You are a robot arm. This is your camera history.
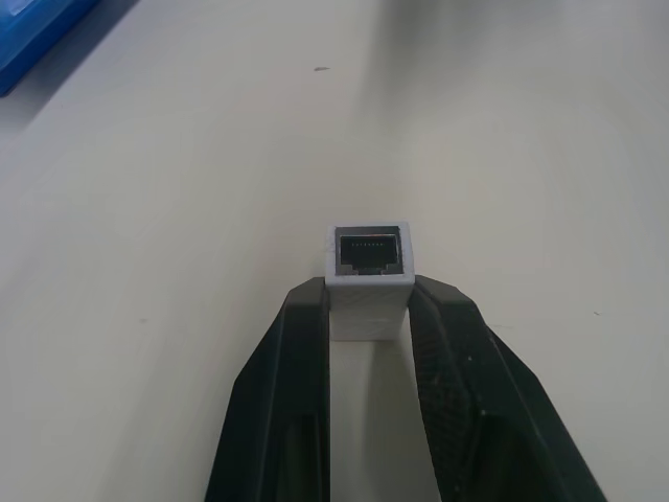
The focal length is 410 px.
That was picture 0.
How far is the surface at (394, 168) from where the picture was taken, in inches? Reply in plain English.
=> The distance from the camera to the surface at (394, 168) is 5.6 inches.
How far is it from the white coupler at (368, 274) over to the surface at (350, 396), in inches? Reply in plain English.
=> Taking depth into account, the white coupler at (368, 274) and the surface at (350, 396) are 1.2 inches apart.
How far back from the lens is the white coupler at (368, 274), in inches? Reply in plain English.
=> The camera is separated from the white coupler at (368, 274) by 3.6 inches.
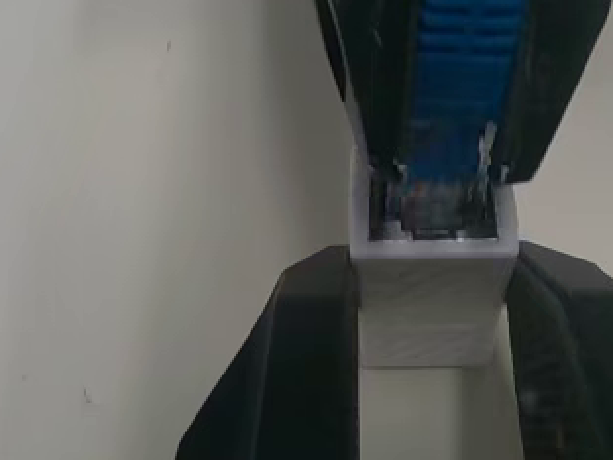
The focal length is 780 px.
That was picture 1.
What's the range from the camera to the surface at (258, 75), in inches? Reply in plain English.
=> The camera depth at the surface at (258, 75) is 5.5 inches.
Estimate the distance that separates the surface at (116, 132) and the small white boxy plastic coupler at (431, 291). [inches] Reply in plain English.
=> Measured in 3D, the distance from the surface at (116, 132) to the small white boxy plastic coupler at (431, 291) is 2.8 inches.
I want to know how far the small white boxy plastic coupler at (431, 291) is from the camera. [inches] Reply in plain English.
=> From where the picture was taken, the small white boxy plastic coupler at (431, 291) is about 3.7 inches away.
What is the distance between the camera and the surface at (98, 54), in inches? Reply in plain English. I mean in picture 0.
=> Along the camera's viewing axis, the surface at (98, 54) is 7.5 inches out.
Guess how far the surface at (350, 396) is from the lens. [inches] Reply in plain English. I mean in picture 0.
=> Looking through the camera, the surface at (350, 396) is about 3.9 inches away.
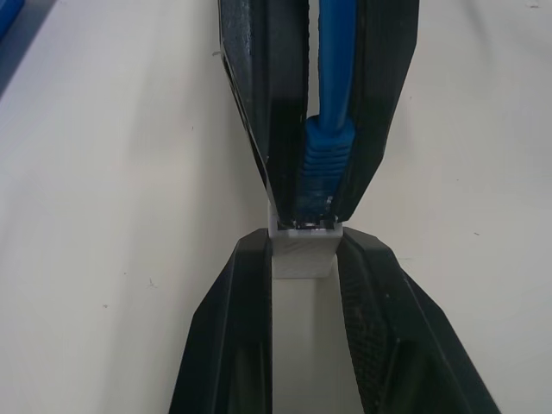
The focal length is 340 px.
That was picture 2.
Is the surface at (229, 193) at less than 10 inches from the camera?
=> yes
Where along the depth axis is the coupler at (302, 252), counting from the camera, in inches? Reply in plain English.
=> Judging by eye, the coupler at (302, 252) is 3.7 inches from the camera.
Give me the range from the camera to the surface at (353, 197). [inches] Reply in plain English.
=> The distance between the lens and the surface at (353, 197) is 3.0 inches.
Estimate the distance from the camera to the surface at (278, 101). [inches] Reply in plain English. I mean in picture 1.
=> Judging by eye, the surface at (278, 101) is 5.4 inches from the camera.
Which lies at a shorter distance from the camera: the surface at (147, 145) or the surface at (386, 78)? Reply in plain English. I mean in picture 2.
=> Looking at the surface at (147, 145) and the surface at (386, 78), the camera sits closer to the surface at (386, 78).
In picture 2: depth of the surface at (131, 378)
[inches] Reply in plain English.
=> Relative to the camera, the surface at (131, 378) sits at a depth of 4.0 inches.
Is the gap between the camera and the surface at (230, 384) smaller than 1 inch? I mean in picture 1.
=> no
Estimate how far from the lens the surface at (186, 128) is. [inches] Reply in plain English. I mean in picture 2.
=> The image puts the surface at (186, 128) at a depth of 5.6 inches.
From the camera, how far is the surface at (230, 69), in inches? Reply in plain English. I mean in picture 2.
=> The surface at (230, 69) lies at roughly 2.6 inches from the camera.
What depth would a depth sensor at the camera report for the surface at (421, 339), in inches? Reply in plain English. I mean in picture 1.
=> Judging by eye, the surface at (421, 339) is 4.0 inches from the camera.
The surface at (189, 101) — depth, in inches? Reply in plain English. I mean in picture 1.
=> The surface at (189, 101) has a depth from the camera of 5.5 inches.
